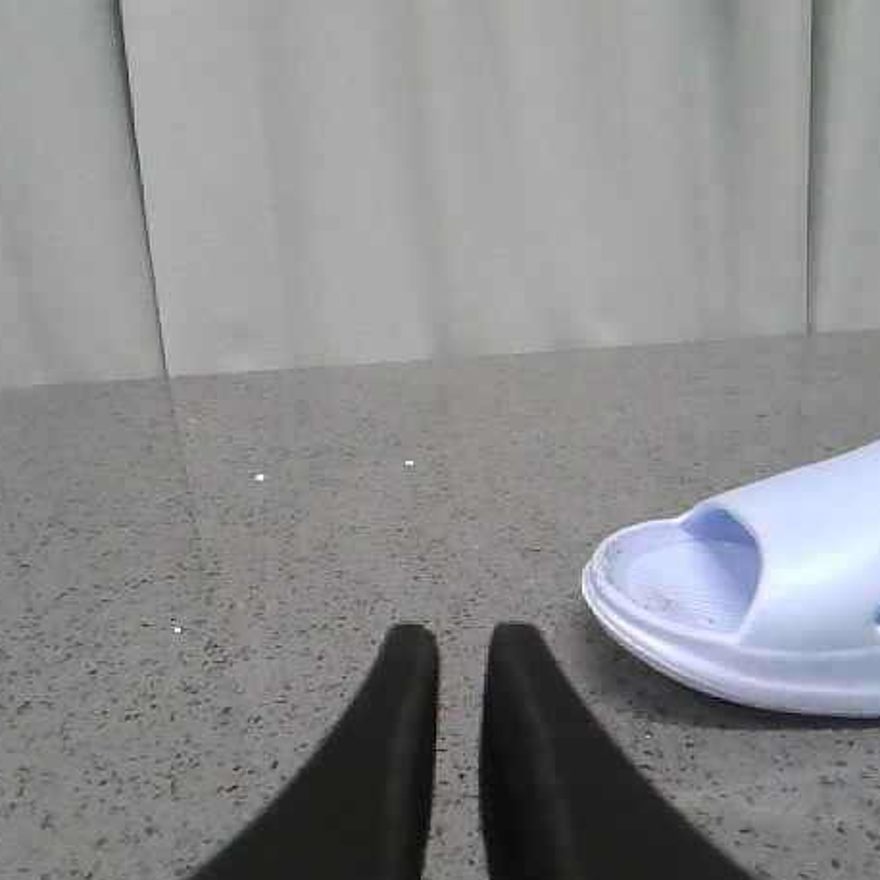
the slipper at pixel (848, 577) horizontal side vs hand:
Right.
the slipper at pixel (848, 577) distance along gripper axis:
5in.
